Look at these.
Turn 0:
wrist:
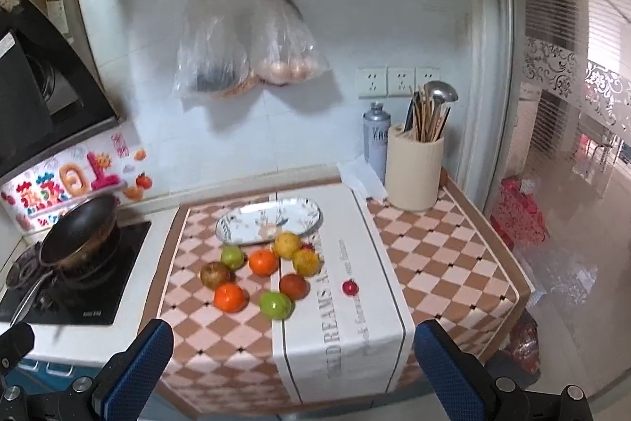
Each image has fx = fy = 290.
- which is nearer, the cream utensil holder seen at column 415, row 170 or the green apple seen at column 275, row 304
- The green apple.
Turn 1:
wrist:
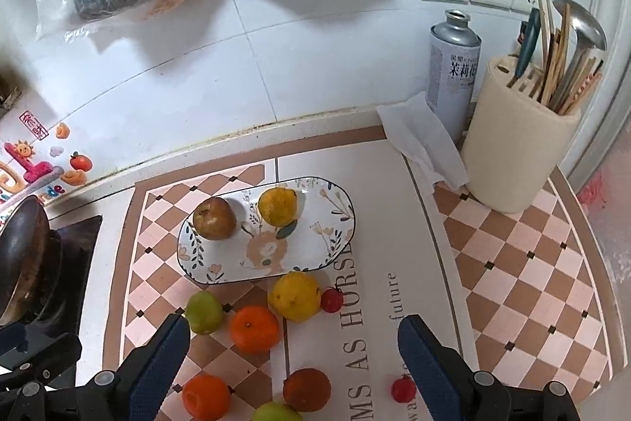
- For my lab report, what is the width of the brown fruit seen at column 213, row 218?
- 63 mm.
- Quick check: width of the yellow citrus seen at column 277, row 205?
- 58 mm.
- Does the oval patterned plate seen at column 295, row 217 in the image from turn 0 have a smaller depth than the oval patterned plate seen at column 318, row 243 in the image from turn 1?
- No.
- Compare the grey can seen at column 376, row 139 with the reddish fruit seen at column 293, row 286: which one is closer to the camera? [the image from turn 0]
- The reddish fruit.
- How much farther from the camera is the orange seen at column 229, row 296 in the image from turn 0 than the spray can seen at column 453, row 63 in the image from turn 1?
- 261 mm.
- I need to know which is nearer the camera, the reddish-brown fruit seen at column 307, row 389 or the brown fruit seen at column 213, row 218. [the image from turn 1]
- The reddish-brown fruit.
